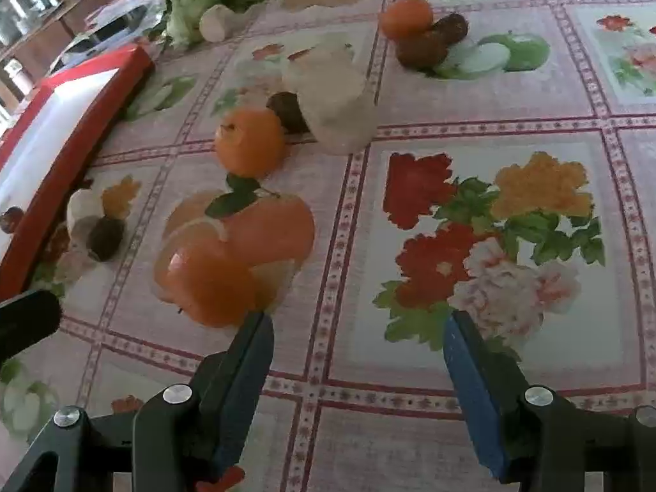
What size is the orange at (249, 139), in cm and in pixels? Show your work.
True size ≈ 3.4 cm
Edge pixels: (248, 107), (251, 177)
Size in pixels = √((251 − 248)² + (177 − 107)²) = 70 px
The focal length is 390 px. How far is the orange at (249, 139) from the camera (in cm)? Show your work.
Depth = focal length × true size / size in pixels = 390 × 3.4 / 70 = 18.9 cm
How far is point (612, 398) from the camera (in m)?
0.101
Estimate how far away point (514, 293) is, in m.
0.133
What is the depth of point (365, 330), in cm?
14.1
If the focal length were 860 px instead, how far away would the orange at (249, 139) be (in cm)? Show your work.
Depth = focal length × true size / size in pixels = 860 × 3.4 / 70 = 41.8 cm
